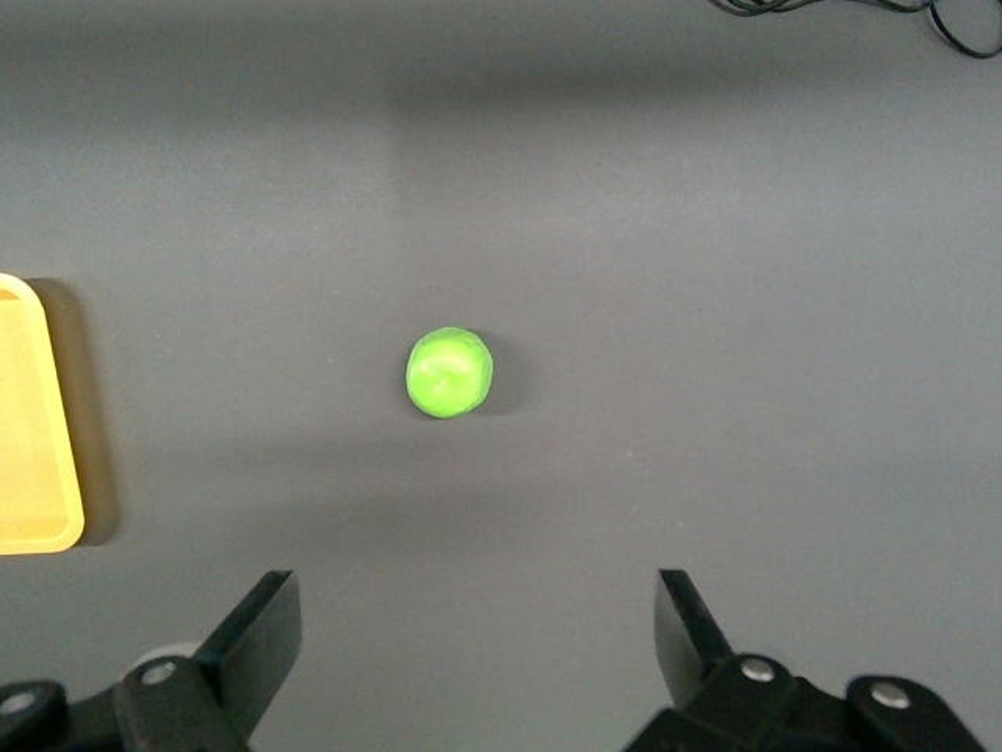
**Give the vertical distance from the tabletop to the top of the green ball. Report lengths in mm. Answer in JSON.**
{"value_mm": 79}

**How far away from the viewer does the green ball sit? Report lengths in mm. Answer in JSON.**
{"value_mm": 479}

